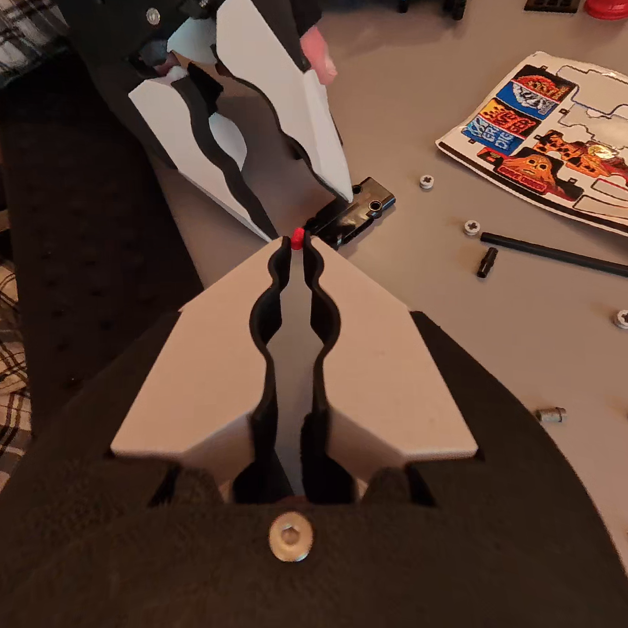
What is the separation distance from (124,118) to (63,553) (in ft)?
0.62

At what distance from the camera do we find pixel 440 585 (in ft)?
0.16

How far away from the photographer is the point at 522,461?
0.07 meters

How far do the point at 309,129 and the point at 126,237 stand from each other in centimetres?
12.5

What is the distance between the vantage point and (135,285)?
198mm

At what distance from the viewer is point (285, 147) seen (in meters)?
0.24

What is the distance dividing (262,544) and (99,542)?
0.069 ft

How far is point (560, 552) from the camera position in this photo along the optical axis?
0.06 meters

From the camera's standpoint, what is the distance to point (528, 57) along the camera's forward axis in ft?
0.77

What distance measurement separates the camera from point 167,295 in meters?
0.20

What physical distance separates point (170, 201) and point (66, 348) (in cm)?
11.1

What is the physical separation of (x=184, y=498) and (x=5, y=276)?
397 millimetres

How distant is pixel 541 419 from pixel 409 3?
295 mm

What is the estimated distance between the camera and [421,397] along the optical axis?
0.08 meters

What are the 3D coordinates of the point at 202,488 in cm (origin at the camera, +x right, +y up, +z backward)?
(-1.7, -2.6, -6.0)

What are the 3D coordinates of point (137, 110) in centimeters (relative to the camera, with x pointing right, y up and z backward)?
(-8.7, 10.1, -17.0)

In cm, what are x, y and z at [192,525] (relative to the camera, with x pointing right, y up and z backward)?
(-1.7, -2.8, -5.3)

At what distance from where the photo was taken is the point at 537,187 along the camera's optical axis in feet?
0.66
